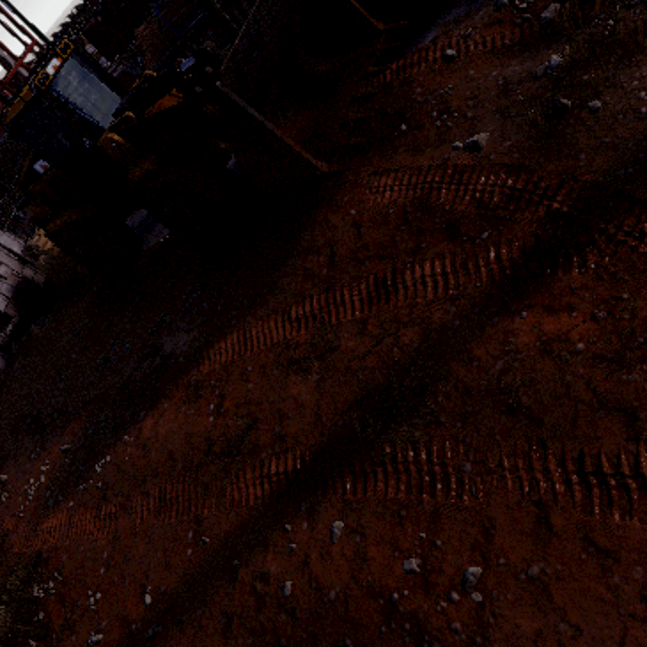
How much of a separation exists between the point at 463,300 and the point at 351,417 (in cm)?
194

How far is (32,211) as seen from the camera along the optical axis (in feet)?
48.7

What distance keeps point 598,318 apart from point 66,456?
10407 mm

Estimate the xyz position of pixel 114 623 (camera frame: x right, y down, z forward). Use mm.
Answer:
(-2987, 4287, 7532)

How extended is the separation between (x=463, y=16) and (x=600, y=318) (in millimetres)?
7633

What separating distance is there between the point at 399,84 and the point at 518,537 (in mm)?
8555

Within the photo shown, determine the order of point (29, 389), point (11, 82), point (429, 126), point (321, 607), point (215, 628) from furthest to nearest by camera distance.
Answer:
point (11, 82)
point (29, 389)
point (429, 126)
point (215, 628)
point (321, 607)

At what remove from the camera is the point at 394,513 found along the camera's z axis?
5748 millimetres

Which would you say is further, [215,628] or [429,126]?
[429,126]

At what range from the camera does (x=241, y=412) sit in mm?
8355

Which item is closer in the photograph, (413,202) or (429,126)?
(413,202)

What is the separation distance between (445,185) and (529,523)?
16.2 feet

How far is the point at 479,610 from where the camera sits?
465 cm

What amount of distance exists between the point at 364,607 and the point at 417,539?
85 centimetres

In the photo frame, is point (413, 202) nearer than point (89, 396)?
Yes

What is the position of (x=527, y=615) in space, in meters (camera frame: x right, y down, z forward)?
(1.65, 2.39, 4.43)

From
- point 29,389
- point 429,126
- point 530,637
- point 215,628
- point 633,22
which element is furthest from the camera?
point 29,389

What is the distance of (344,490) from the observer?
633 centimetres

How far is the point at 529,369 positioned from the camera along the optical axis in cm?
566

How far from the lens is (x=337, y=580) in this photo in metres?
5.64

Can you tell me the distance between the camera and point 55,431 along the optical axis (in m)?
12.6

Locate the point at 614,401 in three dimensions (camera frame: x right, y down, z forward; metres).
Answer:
(2.55, 0.72, 5.05)

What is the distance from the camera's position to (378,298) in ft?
26.0
